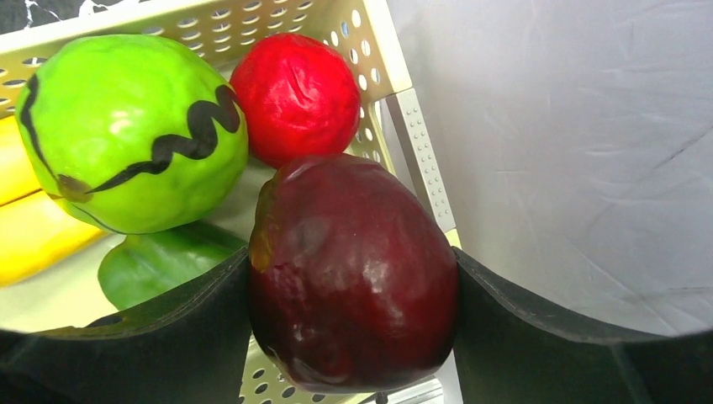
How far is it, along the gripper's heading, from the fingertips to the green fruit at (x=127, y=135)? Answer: 14 mm
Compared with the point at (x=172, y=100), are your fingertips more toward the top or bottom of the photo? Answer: Bottom
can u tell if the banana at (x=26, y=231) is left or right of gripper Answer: Left
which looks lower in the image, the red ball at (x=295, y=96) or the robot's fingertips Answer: The robot's fingertips
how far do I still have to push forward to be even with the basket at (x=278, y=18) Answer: 116 mm
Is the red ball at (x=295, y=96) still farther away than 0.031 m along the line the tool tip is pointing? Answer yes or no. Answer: Yes
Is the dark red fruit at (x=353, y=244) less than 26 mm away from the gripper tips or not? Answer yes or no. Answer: No
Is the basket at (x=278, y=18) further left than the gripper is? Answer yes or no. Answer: Yes
